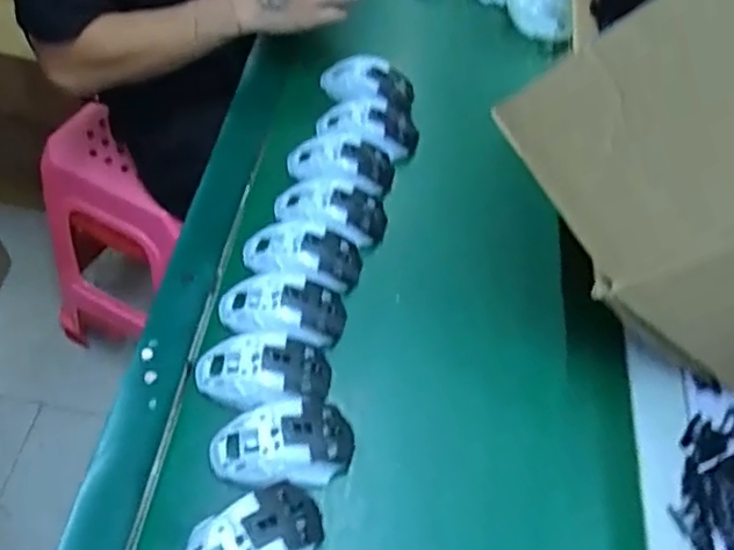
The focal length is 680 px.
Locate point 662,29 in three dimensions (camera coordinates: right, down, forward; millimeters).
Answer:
(184, -154, 444)

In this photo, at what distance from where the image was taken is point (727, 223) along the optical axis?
0.499 meters

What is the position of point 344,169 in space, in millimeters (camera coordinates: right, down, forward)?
(-25, -113, 737)

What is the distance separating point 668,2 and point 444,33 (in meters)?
0.577

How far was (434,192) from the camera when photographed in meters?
0.781

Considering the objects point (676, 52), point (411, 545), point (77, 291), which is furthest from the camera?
point (77, 291)

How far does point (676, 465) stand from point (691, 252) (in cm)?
20.7

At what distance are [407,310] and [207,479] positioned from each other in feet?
0.839

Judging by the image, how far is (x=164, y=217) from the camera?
3.429ft

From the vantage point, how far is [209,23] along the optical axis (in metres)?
0.764

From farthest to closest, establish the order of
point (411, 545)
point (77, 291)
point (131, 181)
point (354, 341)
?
point (77, 291) → point (131, 181) → point (354, 341) → point (411, 545)

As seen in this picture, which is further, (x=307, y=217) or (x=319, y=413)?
(x=307, y=217)

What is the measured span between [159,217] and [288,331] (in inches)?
20.50

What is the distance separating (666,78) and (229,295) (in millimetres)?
400

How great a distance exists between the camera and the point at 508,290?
74.4cm

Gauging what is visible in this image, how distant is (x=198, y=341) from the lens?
0.629m

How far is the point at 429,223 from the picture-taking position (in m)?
0.758

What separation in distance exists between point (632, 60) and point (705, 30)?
0.141 feet

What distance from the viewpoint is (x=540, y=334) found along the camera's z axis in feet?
2.360

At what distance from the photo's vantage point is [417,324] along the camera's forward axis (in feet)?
2.255

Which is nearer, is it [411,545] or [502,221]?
[411,545]

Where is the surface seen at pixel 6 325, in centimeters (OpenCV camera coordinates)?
(-81.4, 11.4, 148.1)

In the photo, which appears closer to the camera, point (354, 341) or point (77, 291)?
point (354, 341)
